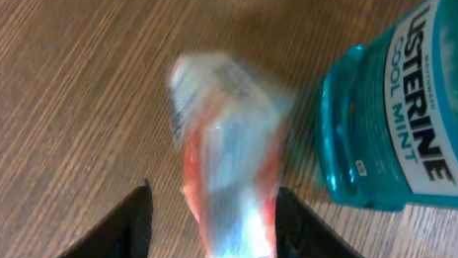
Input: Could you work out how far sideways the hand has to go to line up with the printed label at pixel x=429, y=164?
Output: right 0.060m
